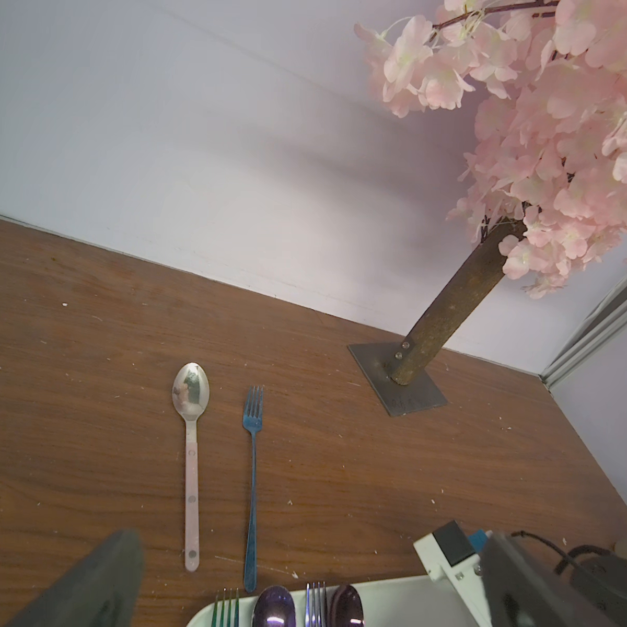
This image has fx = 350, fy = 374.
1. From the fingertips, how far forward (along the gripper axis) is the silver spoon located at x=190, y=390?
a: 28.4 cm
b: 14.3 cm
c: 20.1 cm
a
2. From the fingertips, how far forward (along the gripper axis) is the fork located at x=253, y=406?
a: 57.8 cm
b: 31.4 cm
b
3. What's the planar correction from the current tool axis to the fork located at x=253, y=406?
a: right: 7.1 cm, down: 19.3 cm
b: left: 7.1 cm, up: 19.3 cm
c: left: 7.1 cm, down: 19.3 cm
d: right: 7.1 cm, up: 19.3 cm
c
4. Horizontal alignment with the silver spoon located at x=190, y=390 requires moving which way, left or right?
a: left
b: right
a
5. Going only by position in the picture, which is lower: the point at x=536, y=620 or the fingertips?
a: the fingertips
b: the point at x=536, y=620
b
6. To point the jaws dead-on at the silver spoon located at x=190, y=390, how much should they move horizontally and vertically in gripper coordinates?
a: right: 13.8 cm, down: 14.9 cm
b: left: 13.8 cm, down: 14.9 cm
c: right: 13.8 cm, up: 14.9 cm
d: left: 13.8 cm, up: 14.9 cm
b
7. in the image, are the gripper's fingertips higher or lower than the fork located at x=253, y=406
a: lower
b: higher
a
